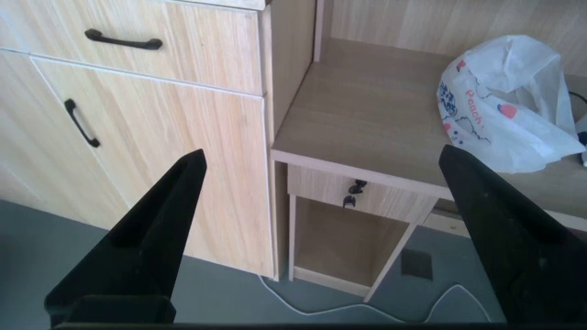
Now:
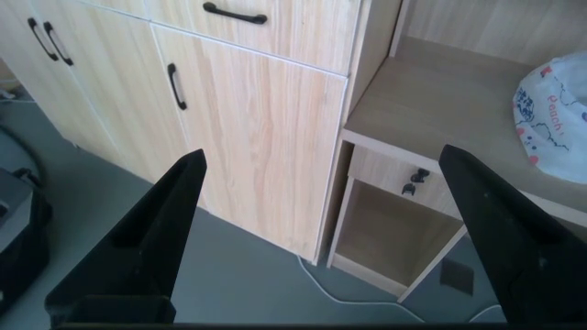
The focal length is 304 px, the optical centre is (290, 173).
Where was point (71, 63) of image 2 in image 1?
out of view
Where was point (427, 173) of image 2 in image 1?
[365, 183]
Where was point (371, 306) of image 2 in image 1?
[338, 312]
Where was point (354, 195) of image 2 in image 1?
[300, 211]
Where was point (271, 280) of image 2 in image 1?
[234, 306]
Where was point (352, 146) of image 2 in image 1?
[285, 165]
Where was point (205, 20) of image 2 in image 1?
[94, 49]
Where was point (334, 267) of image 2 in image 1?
[296, 279]
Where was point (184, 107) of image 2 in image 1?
[97, 144]
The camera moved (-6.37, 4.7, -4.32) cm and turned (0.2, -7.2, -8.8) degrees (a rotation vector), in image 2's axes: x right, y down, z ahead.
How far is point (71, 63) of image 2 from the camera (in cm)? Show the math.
In image 1: out of view, so can't triangulate
Depth by eye ≈ 95.7 cm
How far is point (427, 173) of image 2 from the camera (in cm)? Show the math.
In image 1: (365, 183)
Lens distortion: small
Without the rotation = (365, 183) rotated by (-0.2, 7.2, 8.8) degrees = (404, 199)
Shift in y = 199 − 173 = 26 px
Pixels from centre = 199 − 173 = 26 px
Depth = (focal length × move down − pixels from centre × move ahead) ÷ shift = (304 × 4.7 − 26 × (-4.32)) ÷ 26 = (1428.8 − (-112.32)) ÷ 26 = 1541.12 ÷ 26 = 59.3 cm
